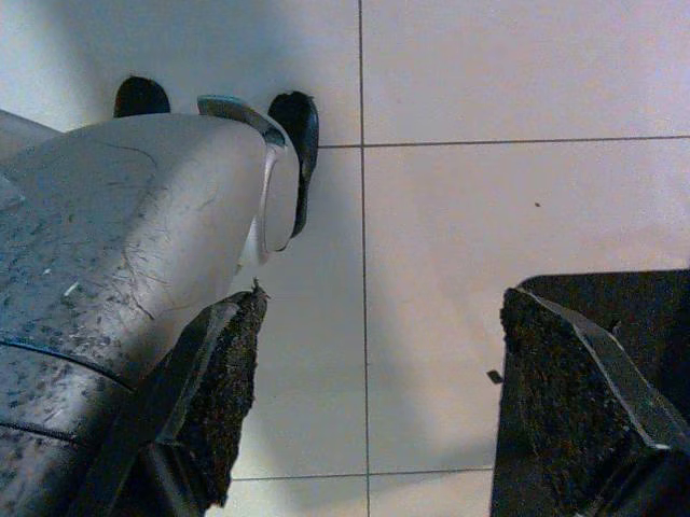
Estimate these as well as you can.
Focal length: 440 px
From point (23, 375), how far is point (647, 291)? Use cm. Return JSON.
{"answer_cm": 82.3}
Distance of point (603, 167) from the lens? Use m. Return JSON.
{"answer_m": 0.636}
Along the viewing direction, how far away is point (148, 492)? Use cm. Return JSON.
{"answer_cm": 6.7}
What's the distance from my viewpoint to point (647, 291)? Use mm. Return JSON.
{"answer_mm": 696}
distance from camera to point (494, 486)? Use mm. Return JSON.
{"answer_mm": 845}
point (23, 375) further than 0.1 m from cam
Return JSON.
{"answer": false}
